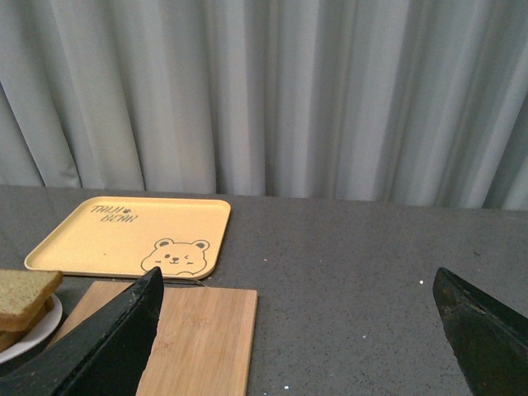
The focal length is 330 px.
(1) I'd like to know the vertical offset, gripper frame, from my fingers' line to the plate seen at (x=44, y=327).
[1] 26.7 cm down
[2] 26.7 cm up
Solution: [1] 26.7 cm down
(2) hmm, the plate seen at (x=44, y=327)... left of my hand or right?
[1] right
[2] left
Solution: [2] left
(3) Tool tip moves 30 cm along its heading. Still short of the plate seen at (x=44, y=327) afterwards?
[1] Yes
[2] No
Solution: [2] No
